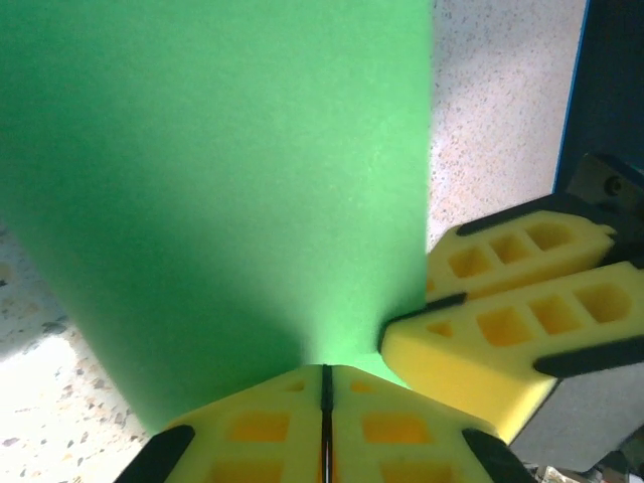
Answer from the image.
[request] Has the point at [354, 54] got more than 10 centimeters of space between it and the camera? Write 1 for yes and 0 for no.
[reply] 0
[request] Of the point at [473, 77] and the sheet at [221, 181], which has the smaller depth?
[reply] the sheet at [221, 181]
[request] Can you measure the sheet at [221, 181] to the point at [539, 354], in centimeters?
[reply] 7.6 centimeters
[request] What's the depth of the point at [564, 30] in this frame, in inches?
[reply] 15.5 inches
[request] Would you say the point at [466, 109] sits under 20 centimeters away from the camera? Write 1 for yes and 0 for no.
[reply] 0
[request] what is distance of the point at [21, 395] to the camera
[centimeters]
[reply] 9.0 centimeters
